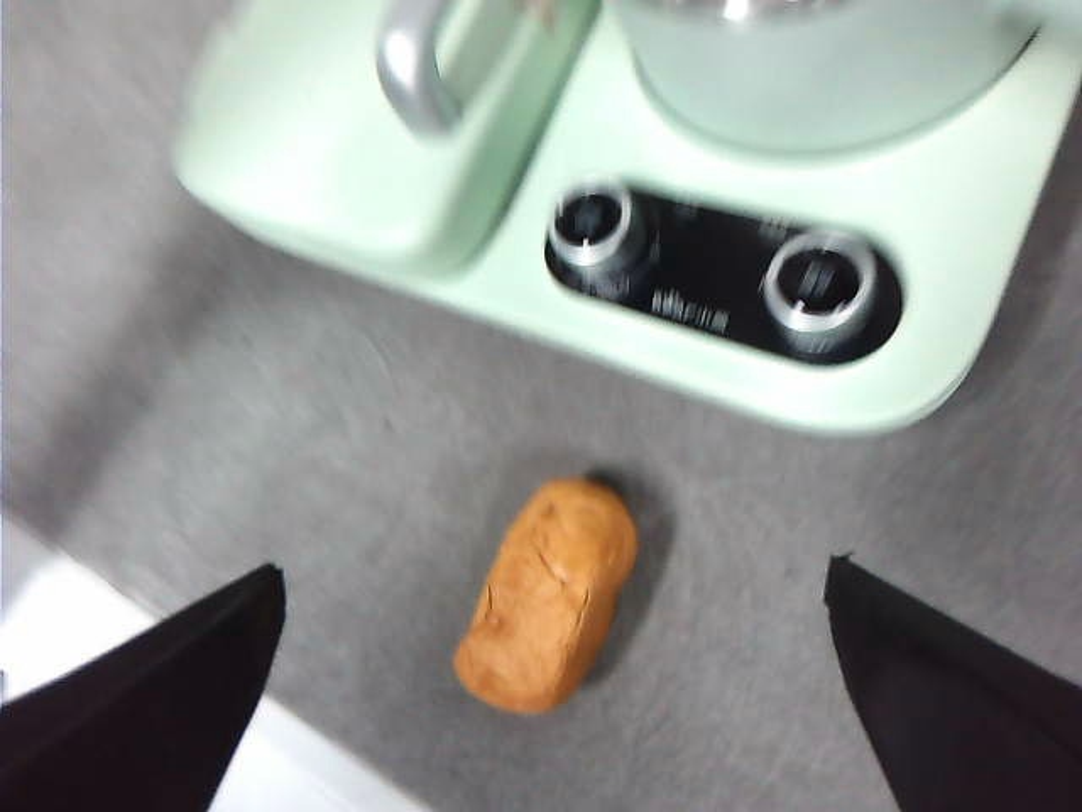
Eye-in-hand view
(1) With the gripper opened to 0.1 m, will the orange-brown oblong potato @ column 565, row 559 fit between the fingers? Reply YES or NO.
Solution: YES
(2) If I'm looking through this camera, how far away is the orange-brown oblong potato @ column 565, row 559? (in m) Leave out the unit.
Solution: 0.282
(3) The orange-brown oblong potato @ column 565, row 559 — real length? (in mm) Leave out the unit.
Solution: 91
